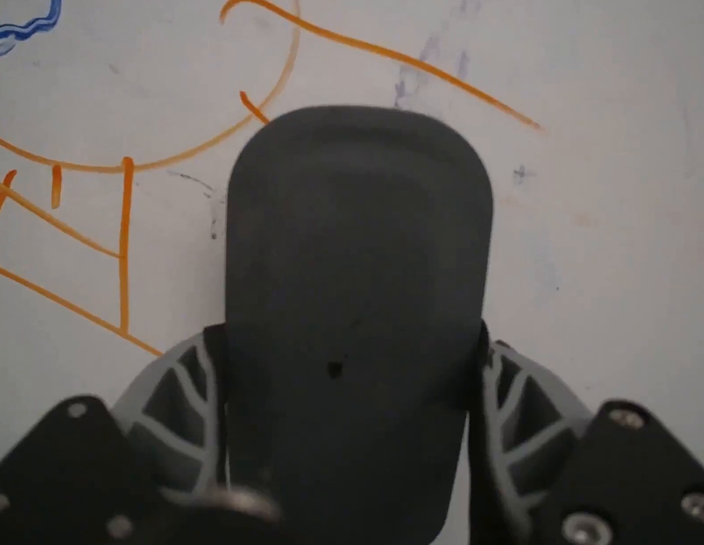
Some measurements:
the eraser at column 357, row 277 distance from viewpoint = 9.3 centimeters
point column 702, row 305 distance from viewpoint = 11.5 centimeters
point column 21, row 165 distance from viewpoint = 11.8 centimeters
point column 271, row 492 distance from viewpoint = 11.2 centimeters
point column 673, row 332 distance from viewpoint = 11.8 centimeters
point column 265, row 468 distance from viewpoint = 11.0 centimeters
